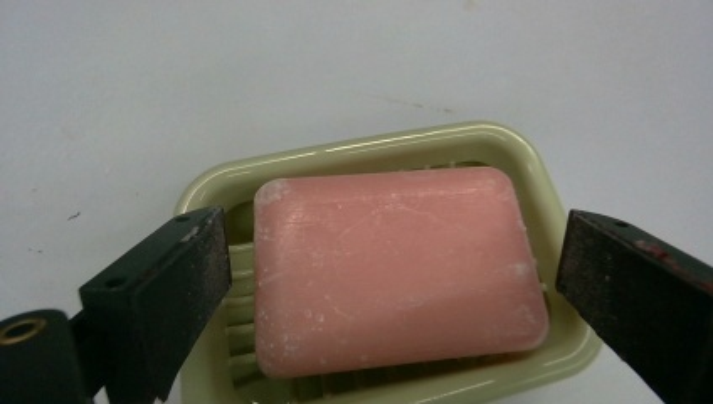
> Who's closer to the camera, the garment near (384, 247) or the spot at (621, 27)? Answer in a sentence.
This photo doesn't show any garment.
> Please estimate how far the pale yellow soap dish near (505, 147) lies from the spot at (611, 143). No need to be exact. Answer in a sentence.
In the real scene, the pale yellow soap dish near (505, 147) and the spot at (611, 143) are separated by 8 centimetres, point to point.
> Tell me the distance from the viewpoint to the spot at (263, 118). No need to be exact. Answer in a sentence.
The image puts the spot at (263, 118) at a depth of 16 centimetres.
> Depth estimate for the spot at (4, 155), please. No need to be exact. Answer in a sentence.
The image puts the spot at (4, 155) at a depth of 15 centimetres.
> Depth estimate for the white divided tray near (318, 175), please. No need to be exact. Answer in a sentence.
I don't see the white divided tray anywhere in the frame.
